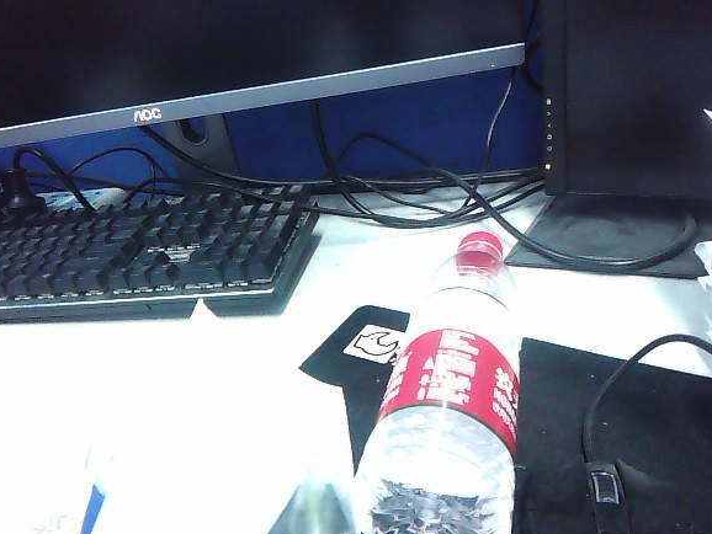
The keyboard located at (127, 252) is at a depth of 47.5 cm.
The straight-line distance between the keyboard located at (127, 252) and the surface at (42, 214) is 16.2 cm.
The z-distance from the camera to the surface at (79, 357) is 42.2 cm.
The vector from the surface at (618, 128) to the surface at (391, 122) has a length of 23.7 cm.
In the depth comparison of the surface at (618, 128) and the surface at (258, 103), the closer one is the surface at (618, 128).
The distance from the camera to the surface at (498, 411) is 23.6 cm.
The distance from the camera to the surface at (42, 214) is 57.2 cm.
